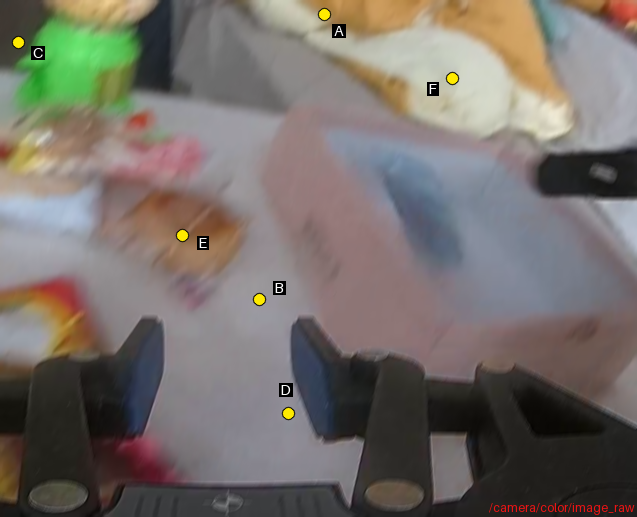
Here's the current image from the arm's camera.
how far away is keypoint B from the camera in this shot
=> 28.9 centimetres.
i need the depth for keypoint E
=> 27.6 centimetres.
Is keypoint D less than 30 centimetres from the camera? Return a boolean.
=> True
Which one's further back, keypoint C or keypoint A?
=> Keypoint C.
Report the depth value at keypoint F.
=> 85.6 centimetres.
